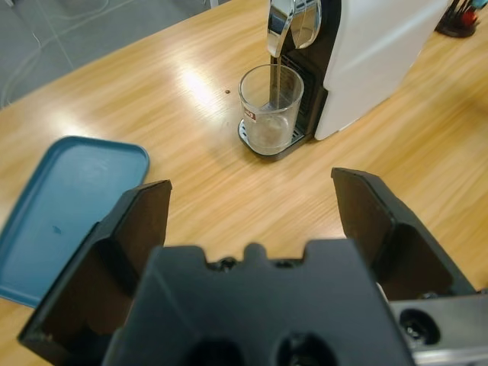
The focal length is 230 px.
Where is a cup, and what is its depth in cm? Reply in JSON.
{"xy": [270, 88], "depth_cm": 28.7}
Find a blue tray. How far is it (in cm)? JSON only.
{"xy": [81, 175], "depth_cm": 33.9}
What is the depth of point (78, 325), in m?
0.062
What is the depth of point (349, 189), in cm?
10.5
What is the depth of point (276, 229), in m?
0.296
